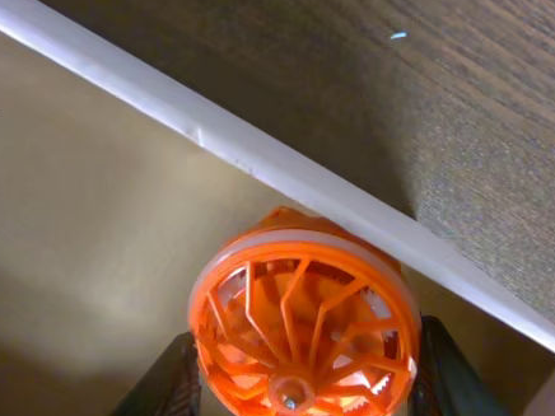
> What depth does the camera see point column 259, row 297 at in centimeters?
roughly 8.9 cm
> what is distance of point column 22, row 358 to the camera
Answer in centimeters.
roughly 17.8 cm
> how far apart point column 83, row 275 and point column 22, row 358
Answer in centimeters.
roughly 4.9 cm
